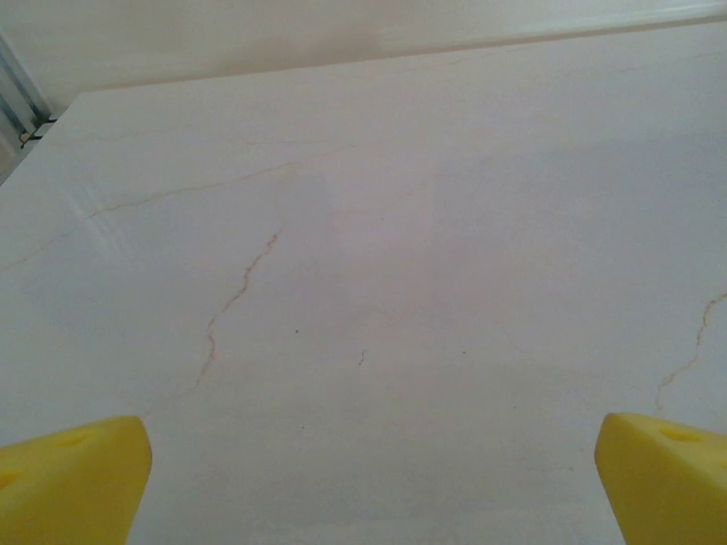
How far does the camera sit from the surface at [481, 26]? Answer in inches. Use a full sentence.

The range from the camera to the surface at [481, 26] is 15.5in.

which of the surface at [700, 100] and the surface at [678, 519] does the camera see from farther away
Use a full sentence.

Seen from the camera, of the surface at [700, 100] and the surface at [678, 519] the further one is the surface at [700, 100].

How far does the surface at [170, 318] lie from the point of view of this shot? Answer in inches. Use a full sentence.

Seen from the camera, the surface at [170, 318] lies at a depth of 8.5in.

